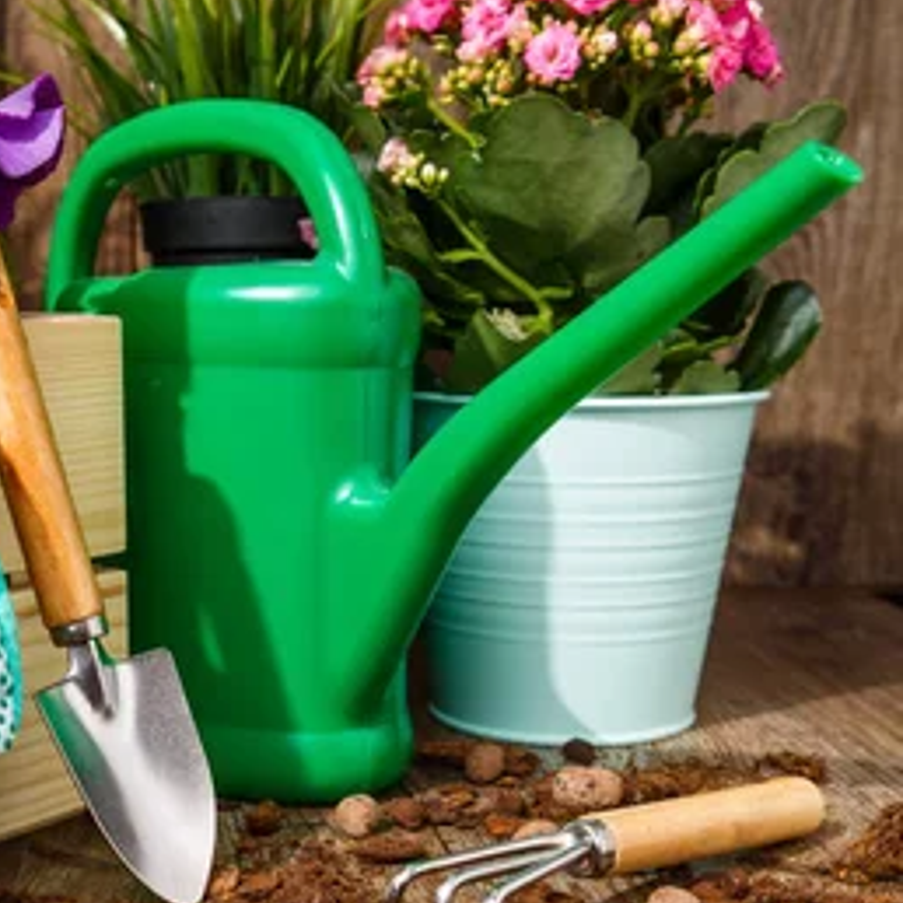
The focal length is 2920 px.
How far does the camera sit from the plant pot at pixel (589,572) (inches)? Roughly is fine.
45

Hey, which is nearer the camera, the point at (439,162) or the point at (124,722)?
point at (124,722)

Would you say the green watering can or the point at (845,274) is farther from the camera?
point at (845,274)

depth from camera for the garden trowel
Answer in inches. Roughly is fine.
37

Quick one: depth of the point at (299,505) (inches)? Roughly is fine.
41

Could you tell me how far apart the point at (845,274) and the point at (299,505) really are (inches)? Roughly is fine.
20

